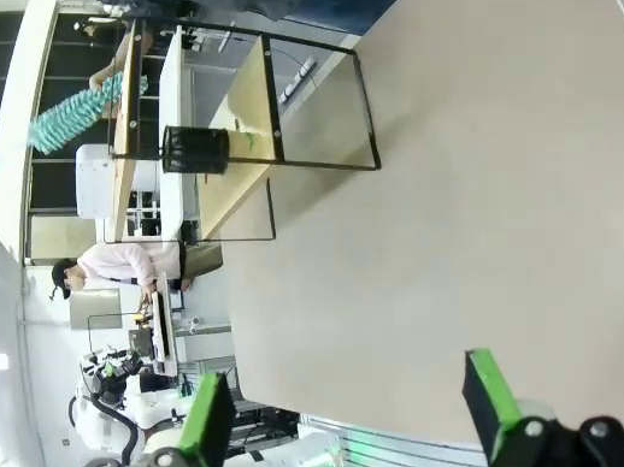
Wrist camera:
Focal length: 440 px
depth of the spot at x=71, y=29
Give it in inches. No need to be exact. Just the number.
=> 246
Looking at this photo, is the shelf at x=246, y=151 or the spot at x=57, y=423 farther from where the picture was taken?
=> spot at x=57, y=423
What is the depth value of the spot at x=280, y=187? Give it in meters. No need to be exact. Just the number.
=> 0.91
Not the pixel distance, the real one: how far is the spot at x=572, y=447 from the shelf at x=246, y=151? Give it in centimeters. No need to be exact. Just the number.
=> 58
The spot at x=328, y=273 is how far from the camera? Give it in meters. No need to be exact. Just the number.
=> 0.74
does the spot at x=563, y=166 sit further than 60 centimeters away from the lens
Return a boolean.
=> false
